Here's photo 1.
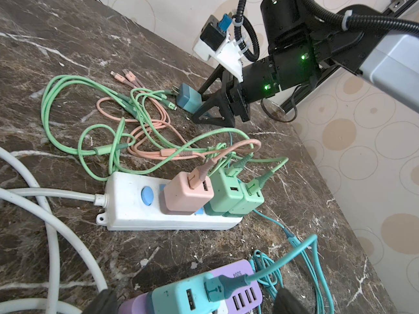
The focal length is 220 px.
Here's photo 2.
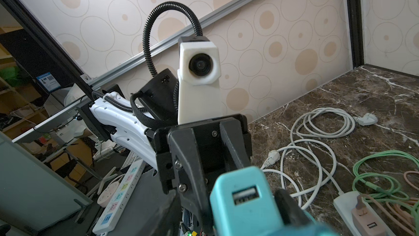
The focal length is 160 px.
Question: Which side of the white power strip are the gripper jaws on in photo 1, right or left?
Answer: right

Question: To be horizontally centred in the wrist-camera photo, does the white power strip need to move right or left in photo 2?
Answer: left

